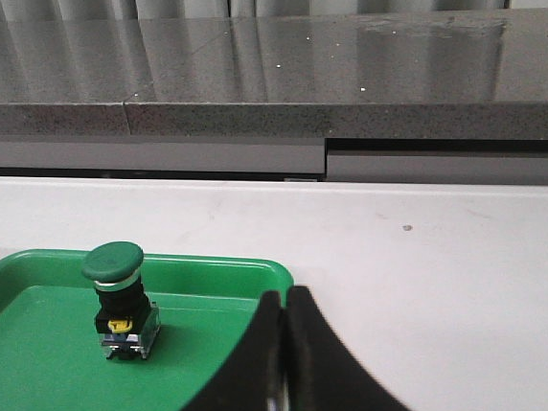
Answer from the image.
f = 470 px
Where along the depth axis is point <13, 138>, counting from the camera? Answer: 572 mm
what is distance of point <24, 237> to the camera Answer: 485 mm
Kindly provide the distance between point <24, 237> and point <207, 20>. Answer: 692 mm
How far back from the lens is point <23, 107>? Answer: 548 mm
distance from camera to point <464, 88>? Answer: 515 mm
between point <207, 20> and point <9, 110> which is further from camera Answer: point <207, 20>
